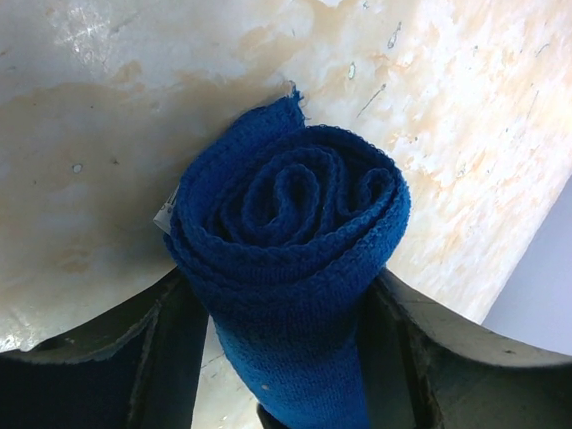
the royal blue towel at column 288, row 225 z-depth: 120 millimeters
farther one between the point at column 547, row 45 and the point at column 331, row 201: the point at column 547, row 45
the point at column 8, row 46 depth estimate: 81 millimeters
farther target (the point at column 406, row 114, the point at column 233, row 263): the point at column 406, row 114
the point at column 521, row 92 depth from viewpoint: 302 millimeters
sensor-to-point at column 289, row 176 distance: 128 millimeters
